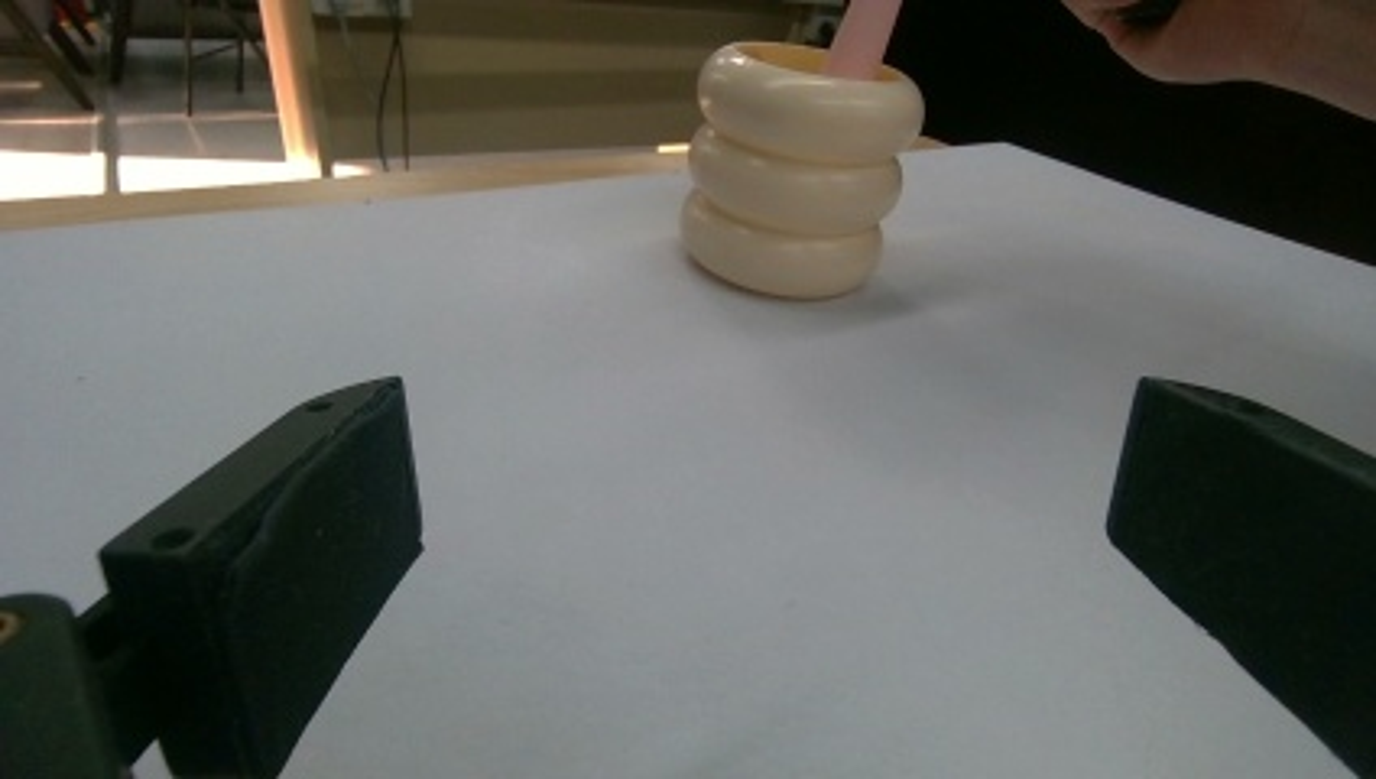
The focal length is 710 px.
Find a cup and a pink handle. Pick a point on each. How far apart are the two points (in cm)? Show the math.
Cup: at (803, 173), depth ≈ 29.9 cm
Pink handle: at (861, 34), depth ≈ 30.3 cm
Gap across the image ≈ 6.7 cm
Depth gap = 30.3 - 29.9 = 0.4 cm
Total distance = √(gap across the image² + depth gap²) = √(6.7² + 0.4²) = 6.7 cm
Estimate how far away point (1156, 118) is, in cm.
69.0
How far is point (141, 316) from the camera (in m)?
0.256
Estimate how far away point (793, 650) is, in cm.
17.3
